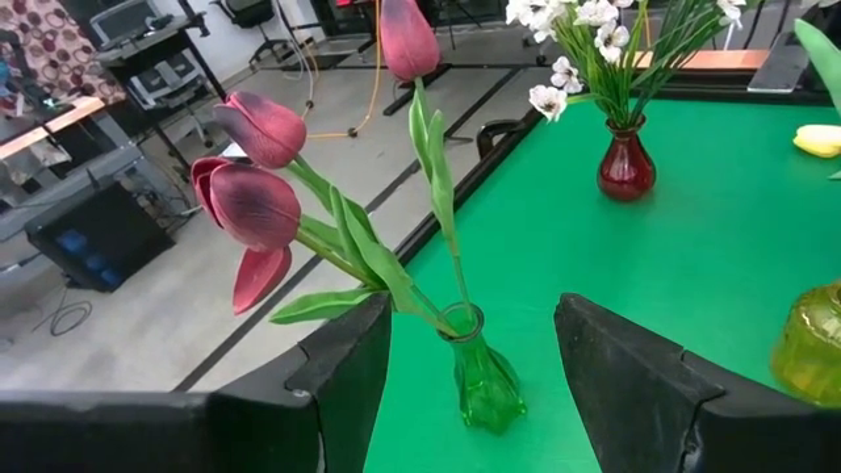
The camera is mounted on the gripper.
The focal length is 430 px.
the depth move for the maroon tulip at x=246, y=197 to reach the green vase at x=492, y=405, relative to the camera, is farther
Left/right direction to push the green vase to the red tulip at x=267, y=129: left.
The maroon tulip at x=246, y=197 sits, compared with the green vase, to the left in the photo.
the green vase is the destination; in depth from the camera, the red tulip at x=267, y=129 goes farther
The way the green vase must go, vertically in the frame, to land at the maroon tulip at x=246, y=197 is up.
Gripper direction (vertical, image) to get away from the red tulip at x=267, y=129: down.
